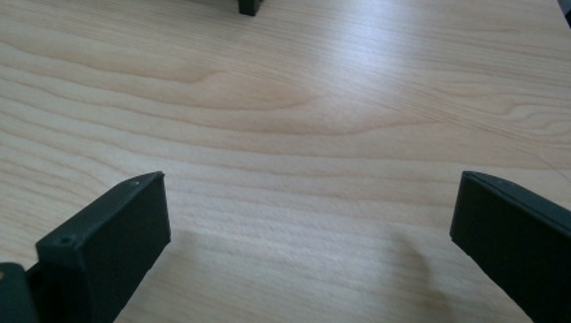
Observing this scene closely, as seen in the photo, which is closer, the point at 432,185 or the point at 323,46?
the point at 432,185

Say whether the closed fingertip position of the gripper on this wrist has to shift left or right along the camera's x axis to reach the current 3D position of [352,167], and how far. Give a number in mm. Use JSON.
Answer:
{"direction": "right", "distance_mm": 19}

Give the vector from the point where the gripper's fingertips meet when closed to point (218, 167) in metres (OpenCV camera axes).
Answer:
(-0.035, -0.006, 0.005)

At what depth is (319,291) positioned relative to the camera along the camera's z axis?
96 mm

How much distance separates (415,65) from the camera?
0.523 ft

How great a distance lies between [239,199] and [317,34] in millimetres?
111

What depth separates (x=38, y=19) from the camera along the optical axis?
0.522 ft

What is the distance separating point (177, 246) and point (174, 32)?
12.0 cm

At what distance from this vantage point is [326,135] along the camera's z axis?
0.130 m

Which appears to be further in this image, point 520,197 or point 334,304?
point 334,304

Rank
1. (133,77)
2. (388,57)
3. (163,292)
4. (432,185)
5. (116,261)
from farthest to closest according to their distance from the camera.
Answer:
1. (388,57)
2. (133,77)
3. (432,185)
4. (163,292)
5. (116,261)

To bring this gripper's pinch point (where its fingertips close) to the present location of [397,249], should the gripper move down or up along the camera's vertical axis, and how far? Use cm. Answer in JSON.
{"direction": "down", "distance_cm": 2.3}

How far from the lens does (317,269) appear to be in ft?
0.325

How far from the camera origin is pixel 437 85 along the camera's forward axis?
0.500 feet

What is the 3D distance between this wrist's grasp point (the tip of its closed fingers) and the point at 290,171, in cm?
1.0

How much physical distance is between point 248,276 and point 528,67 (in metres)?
0.189

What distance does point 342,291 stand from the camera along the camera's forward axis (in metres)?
0.096

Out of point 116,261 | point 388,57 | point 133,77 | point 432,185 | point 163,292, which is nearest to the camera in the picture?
point 116,261

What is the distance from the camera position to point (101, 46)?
0.495 feet

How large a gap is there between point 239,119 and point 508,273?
10.7cm

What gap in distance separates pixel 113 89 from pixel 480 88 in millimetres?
184

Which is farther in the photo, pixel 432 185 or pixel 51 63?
pixel 51 63

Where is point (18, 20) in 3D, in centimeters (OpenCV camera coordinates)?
(-14.4, -7.6, 15.7)

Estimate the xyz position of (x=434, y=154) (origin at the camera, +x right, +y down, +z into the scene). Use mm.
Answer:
(66, -4, 128)

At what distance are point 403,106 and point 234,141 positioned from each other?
0.083m

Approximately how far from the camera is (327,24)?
17.4cm

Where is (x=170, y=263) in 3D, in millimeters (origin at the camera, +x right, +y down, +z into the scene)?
(-38, 34, 97)
